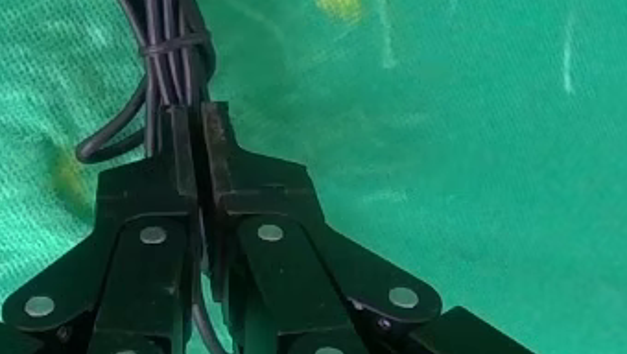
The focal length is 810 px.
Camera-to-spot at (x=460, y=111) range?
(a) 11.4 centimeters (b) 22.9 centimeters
b
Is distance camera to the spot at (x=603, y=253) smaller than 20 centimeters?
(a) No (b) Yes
a
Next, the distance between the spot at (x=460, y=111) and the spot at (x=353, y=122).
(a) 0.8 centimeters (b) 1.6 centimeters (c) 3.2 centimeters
c
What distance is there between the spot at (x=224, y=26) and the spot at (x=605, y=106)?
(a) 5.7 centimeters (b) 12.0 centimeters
b
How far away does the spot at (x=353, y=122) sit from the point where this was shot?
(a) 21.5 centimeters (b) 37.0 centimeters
a
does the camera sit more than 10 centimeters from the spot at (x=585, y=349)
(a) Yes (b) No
a
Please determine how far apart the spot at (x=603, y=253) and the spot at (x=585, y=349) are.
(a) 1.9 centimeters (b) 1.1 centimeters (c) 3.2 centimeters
c
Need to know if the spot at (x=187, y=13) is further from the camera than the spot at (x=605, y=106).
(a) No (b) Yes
a
